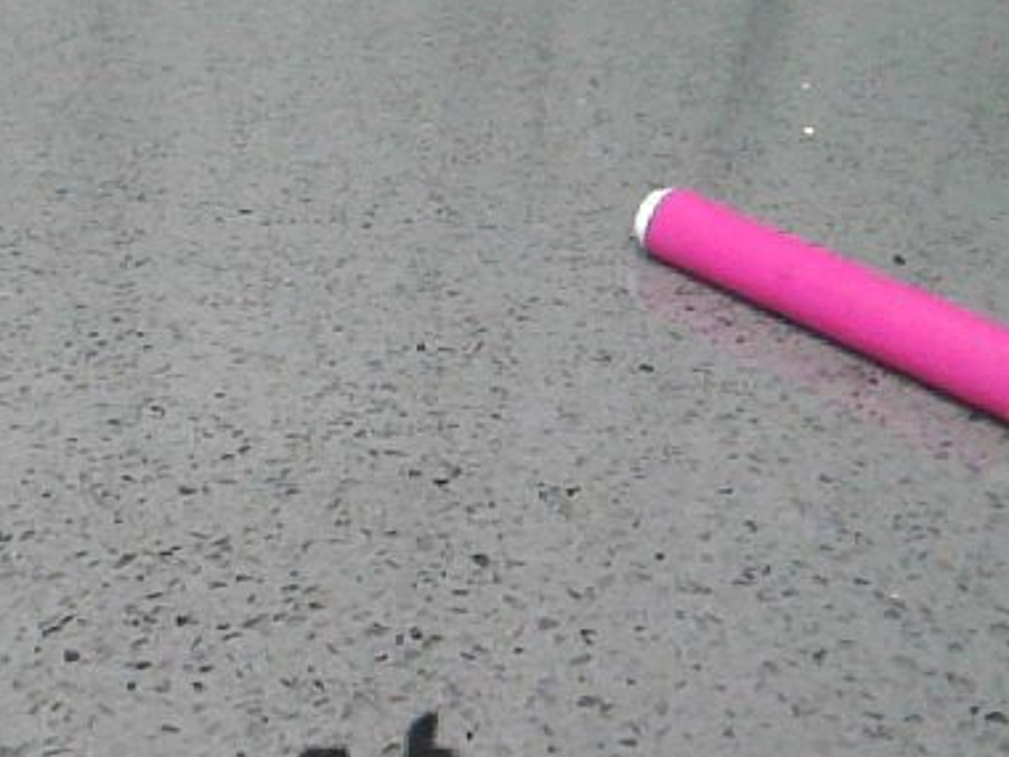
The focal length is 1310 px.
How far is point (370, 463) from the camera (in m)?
0.238
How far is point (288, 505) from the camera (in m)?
0.227
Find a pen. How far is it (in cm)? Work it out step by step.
Position in the image: (1002, 370)
Edges: (919, 378), (953, 303)
Apparent span = sqrt((953 - 919)^2 + (378 - 303)^2) = 82 px
Physical span ≈ 1.6 cm
Distance from the camera = focal length * physical span / apparent span = 1310 * 1.6 / 82 = 25.6 cm
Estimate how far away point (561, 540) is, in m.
0.219
